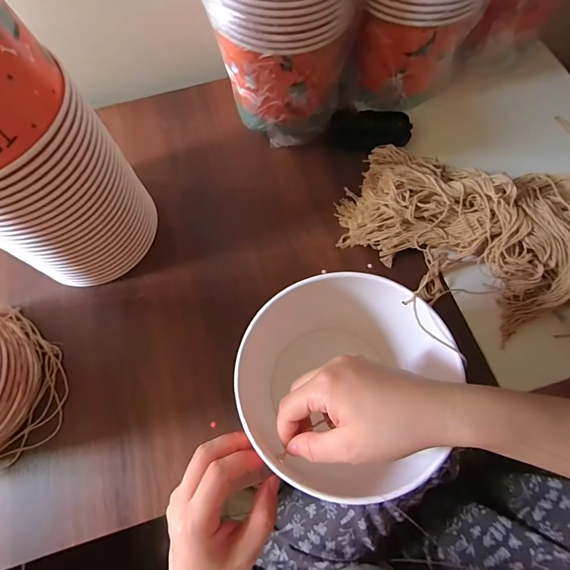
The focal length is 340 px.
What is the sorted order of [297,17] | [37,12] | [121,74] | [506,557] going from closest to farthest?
[297,17]
[506,557]
[37,12]
[121,74]

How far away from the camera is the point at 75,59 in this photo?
0.510m

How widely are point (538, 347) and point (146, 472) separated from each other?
0.454 meters

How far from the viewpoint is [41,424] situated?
37.0 cm

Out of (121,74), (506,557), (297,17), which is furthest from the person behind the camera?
(121,74)

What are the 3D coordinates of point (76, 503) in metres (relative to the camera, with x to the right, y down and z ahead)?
(-0.211, 0.220, 0.343)

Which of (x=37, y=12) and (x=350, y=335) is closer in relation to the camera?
(x=350, y=335)

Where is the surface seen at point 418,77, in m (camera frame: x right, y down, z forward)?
(0.182, -0.282, 0.463)

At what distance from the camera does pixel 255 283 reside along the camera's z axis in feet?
1.384

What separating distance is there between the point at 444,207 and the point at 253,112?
0.285m

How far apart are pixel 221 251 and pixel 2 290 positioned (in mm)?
276

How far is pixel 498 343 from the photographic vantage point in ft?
1.273

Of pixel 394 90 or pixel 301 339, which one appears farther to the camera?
pixel 394 90

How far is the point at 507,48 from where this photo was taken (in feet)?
1.630

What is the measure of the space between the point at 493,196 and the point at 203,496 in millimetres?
402

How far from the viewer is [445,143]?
0.602 m

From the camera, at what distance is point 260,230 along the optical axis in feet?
1.477

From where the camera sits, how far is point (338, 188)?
473 millimetres

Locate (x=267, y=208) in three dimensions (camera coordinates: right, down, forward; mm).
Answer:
(-24, -104, 463)

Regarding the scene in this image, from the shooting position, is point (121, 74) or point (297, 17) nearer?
point (297, 17)

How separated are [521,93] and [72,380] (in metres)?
0.730

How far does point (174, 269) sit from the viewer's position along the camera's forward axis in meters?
0.434

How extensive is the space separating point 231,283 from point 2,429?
0.283 metres
